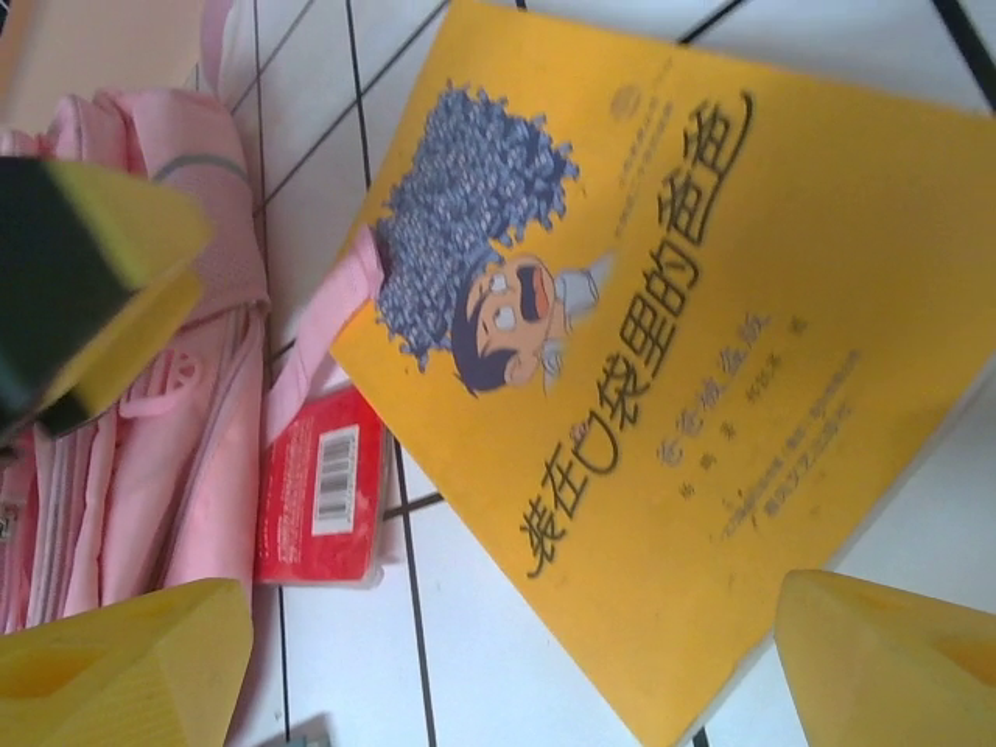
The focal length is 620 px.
Q: Measuring sideways from the red book, which edge of the frame, right or left, could a ruler reach in the shortest distance?
A: Left.
Q: If the red book were knocked straight sideways toward the farther of the photo's left and right edges, which edge would it head for, right or left?
A: Right.
